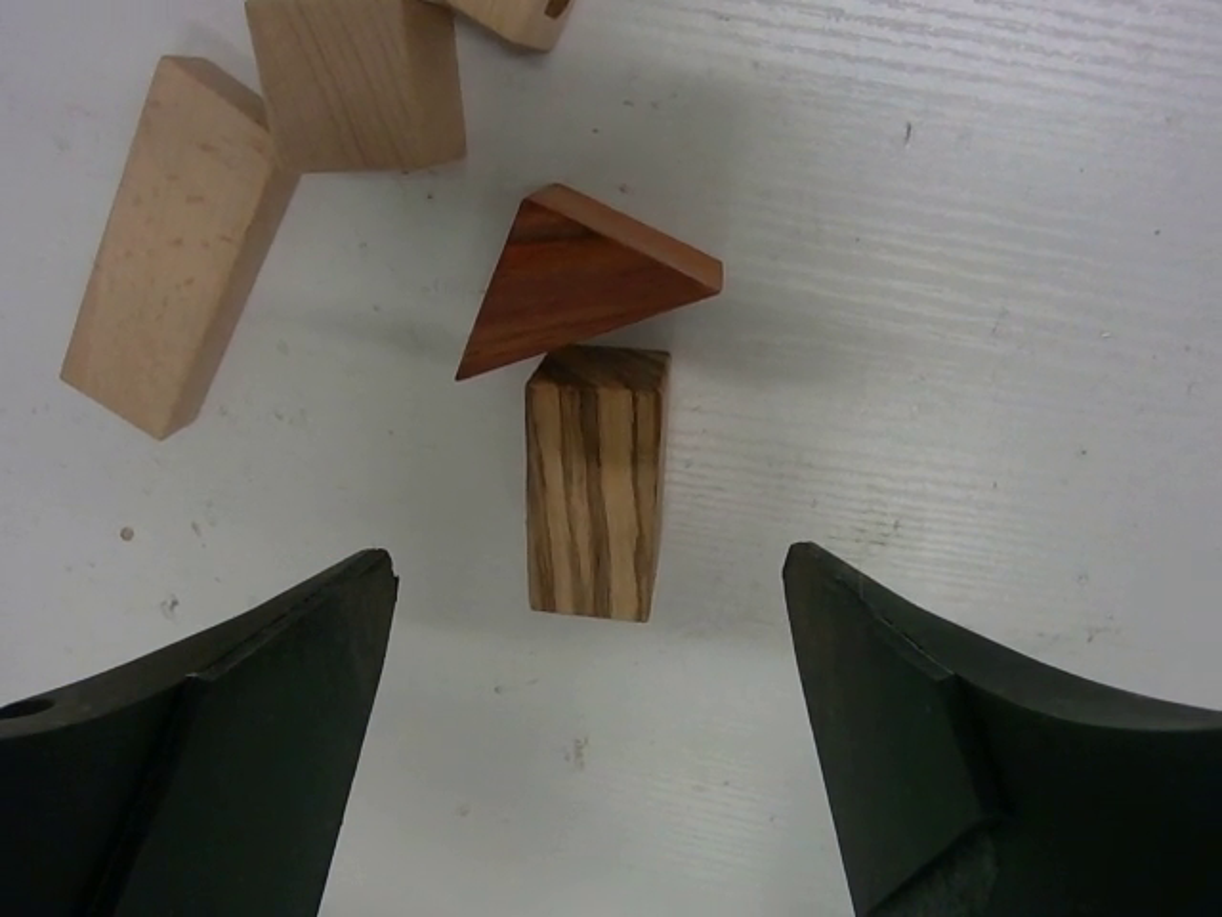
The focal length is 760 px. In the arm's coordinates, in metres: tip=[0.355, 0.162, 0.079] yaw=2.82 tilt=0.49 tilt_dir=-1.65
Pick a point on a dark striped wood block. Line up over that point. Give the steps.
Dark striped wood block: at (596, 400)
Spot straight below the gripper: (604, 514)
Error right in the image ≈ -0.001 m
Error up in the image ≈ 0.027 m
Image right, in the arm's axes = (cos(yaw), sin(yaw)) = (cos(2.82), sin(2.82)) = (-0.949, 0.316)
Image up, in the arm's axes = (-sin(yaw), cos(yaw)) = (-0.316, -0.949)
Move = error right · image right + error up · image up = -0.001 · (-0.949, 0.316) + 0.027 · (-0.316, -0.949) = (-0.008, -0.026) m
Target = tip + move = (0.355, 0.162) + (-0.008, -0.026) = (0.347, 0.136) m
Length of the move = √((-0.008)² + (-0.026)²) = 0.027 m
Lined up to begin with (within 0.02 m)? 0.027 ≥ 0.02, so no
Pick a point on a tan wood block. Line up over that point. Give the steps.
Tan wood block: at (201, 199)
Spot straight below the gripper: (604, 514)
Error right in the image ≈ -0.090 m
Error up in the image ≈ 0.067 m
Image right, in the arm's axes = (cos(yaw), sin(yaw)) = (cos(2.82), sin(2.82)) = (-0.949, 0.316)
Image up, in the arm's axes = (-sin(yaw), cos(yaw)) = (-0.316, -0.949)
Move = error right · image right + error up · image up = -0.090 · (-0.949, 0.316) + 0.067 · (-0.316, -0.949) = (0.064, -0.092) m
Target = tip + move = (0.355, 0.162) + (0.064, -0.092) = (0.419, 0.070) m
Length of the move = √(0.064² + (-0.092)²) = 0.112 m
Lined up to begin with (within 0.02 m)? 0.112 ≥ 0.02, so no
